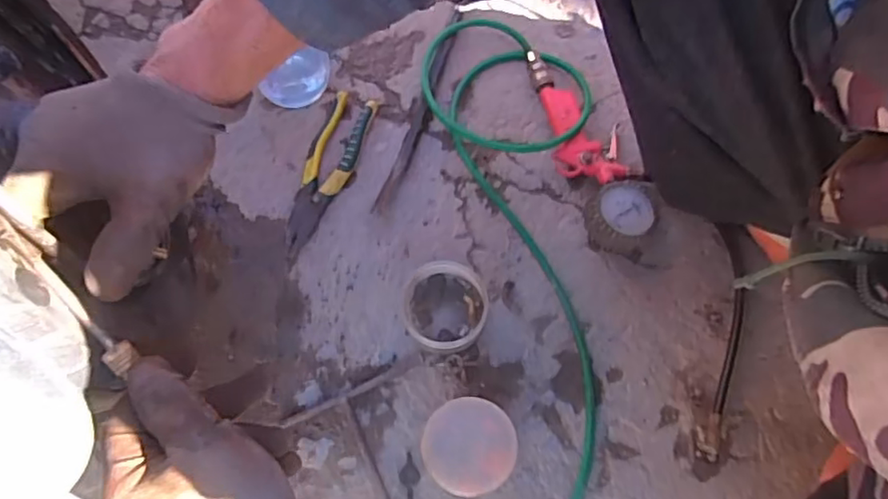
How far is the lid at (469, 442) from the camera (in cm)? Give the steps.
Edges: (469, 397), (469, 498)
Physical size parallel to the image plane ≈ 9.1 cm
Size in pixels = 498 − 397 = 101 px
Focal length ≈ 610 px
Depth = focal length × physical size / size in pixels = 610 × 9.1 / 101 = 55.0 cm
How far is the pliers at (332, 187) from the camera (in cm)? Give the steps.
Edges: (347, 98), (288, 251)
Physical size parallel to the image plane ≈ 17.7 cm
Size in pixels = √((347 − 288)² + (251 − 98)²) = 164 px
Depth = focal length × physical size / size in pixels = 610 × 17.7 / 164 = 65.8 cm
